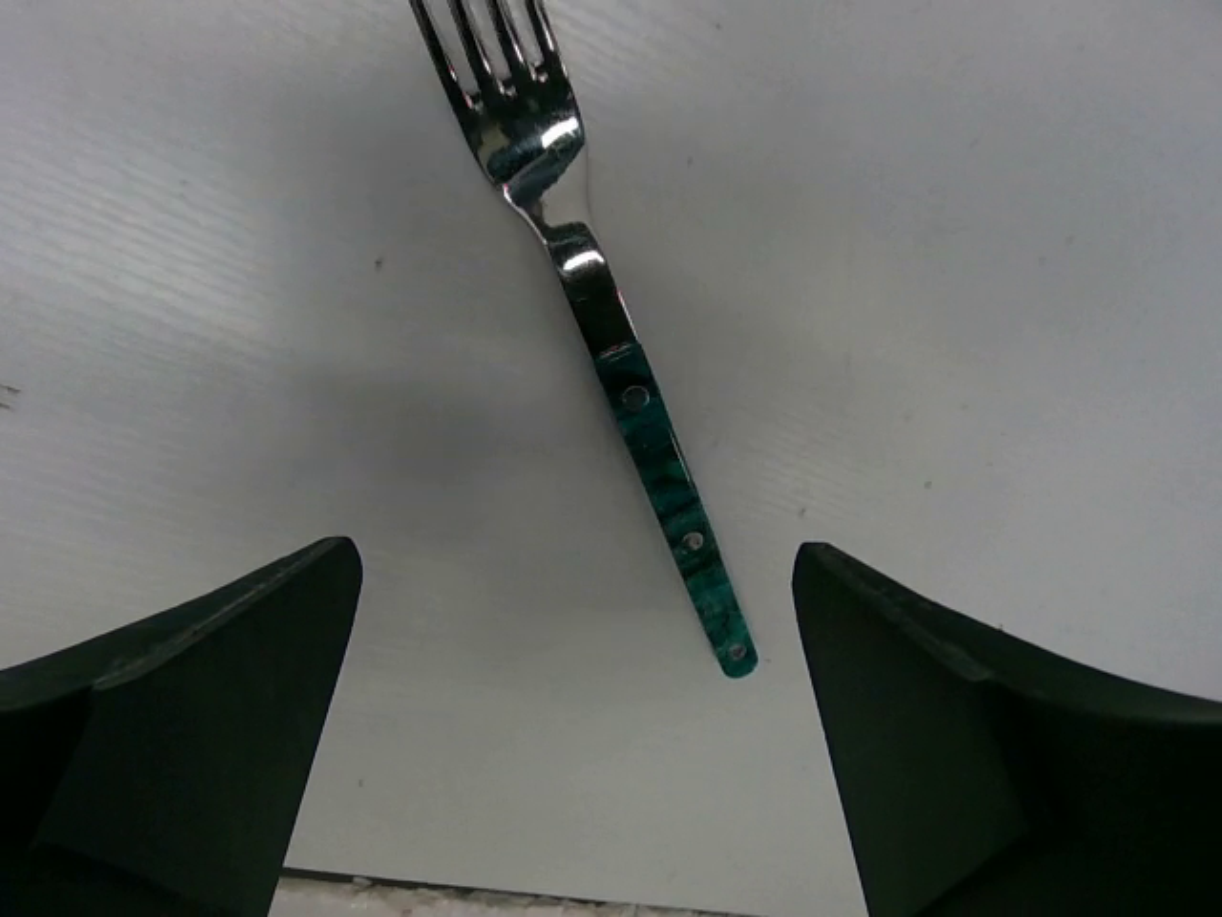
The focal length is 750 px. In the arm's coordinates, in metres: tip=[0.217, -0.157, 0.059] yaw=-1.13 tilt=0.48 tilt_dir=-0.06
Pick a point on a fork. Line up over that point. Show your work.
Fork: at (611, 363)
Going straight down, the gripper lands at: (539, 464)
Gap right in the image ≈ 0.016 m
Gap up in the image ≈ 0.028 m
Image right, in the arm's axes = (cos(yaw), sin(yaw)) = (cos(-1.13), sin(-1.13)) = (0.427, -0.904)
Image up, in the arm's axes = (-sin(yaw), cos(yaw)) = (0.904, 0.427)
Move = gap right × image right + gap up × image up = 0.016 × (0.427, -0.904) + 0.028 × (0.904, 0.427) = (0.032, -0.003) m
New position = tip + move = (0.217, -0.157) + (0.032, -0.003) = (0.249, -0.160) m
Distance to move = √(0.032² + (-0.003)²) = 0.032 m
Lined up already (within 0.02 m)? 0.032 ≥ 0.02, so no
